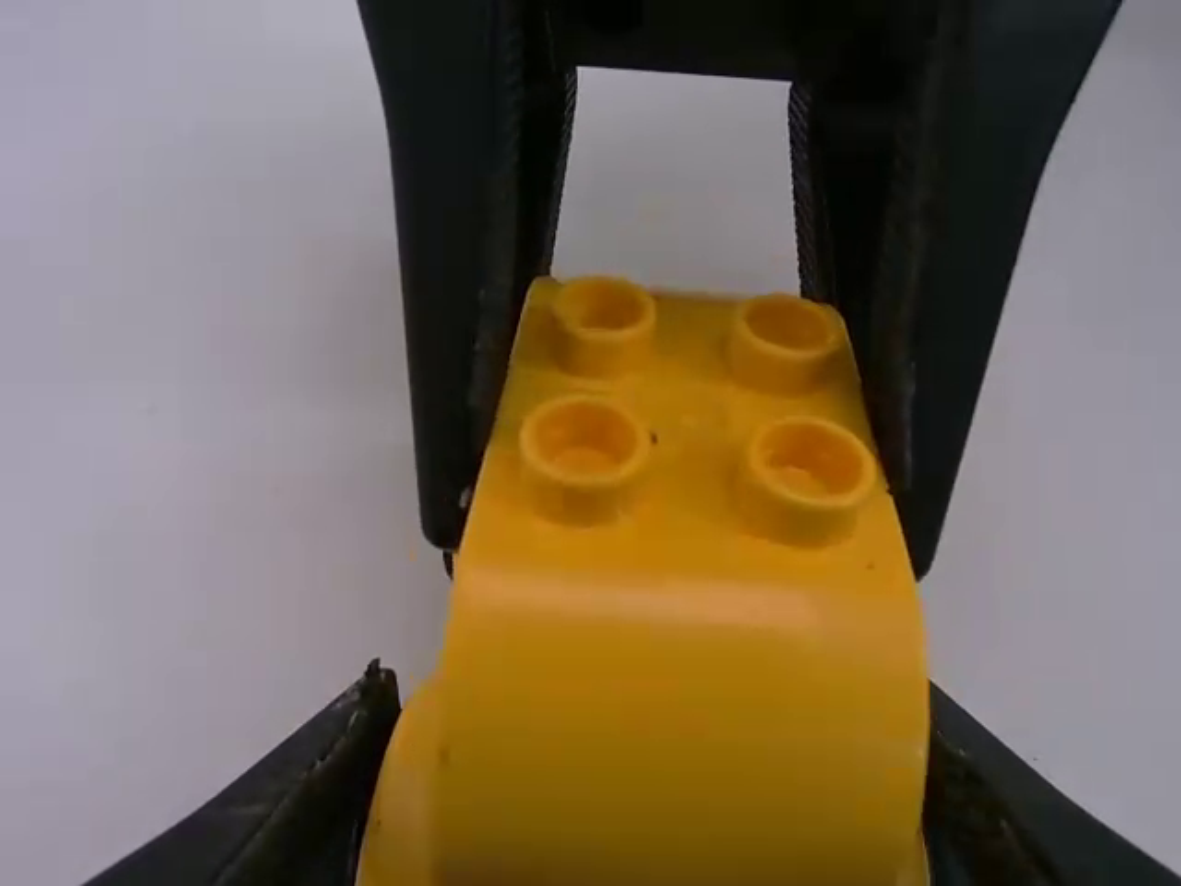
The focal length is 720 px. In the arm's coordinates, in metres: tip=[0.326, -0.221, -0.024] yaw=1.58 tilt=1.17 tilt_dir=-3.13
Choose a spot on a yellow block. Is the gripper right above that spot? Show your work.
Yellow block: at (674, 693)
Where the gripper would land: (609, 711)
Gap right in the picture ≈ 0.006 m
Gap up in the picture ≈ -0.015 m (measured in the arm's xy plane; from this camera angle, the point appears above the landing spot)
Picture right, in the arm's axes = (cos(yaw), sin(yaw)) = (cos(1.58), sin(1.58)) = (-0.009, 1.000)
Picture up, in the arm's axes = (-sin(yaw), cos(yaw)) = (-1.000, -0.009)
Move = gap right × picture right + gap up × picture up = 0.006 × (-0.009, 1.000) + (-0.015) × (-1.000, -0.009) = (0.015, 0.006) m
Target = tip + move = (0.326, -0.221) + (0.015, 0.006) = (0.341, -0.215) m
Length of the move = √(0.015² + 0.006²) = 0.016 m
Lined up (within 0.02 m)? 0.016 < 0.02, so yes
